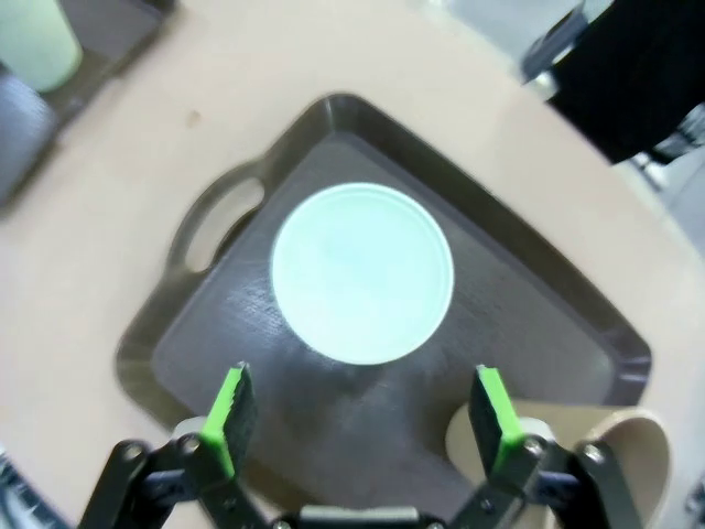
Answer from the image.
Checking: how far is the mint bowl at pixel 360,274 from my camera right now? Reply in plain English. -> Along the camera's viewing axis, the mint bowl at pixel 360,274 is 24.9 centimeters out.
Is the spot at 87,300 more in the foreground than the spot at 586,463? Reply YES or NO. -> NO
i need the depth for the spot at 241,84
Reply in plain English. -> The spot at 241,84 has a depth from the camera of 31.2 centimeters.
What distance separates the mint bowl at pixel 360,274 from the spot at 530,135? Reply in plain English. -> distance from the mint bowl at pixel 360,274 to the spot at 530,135 is roughly 23.6 centimeters
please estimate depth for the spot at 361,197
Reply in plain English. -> Judging by eye, the spot at 361,197 is 25.0 centimeters from the camera.
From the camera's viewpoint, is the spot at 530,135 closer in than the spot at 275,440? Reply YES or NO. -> NO
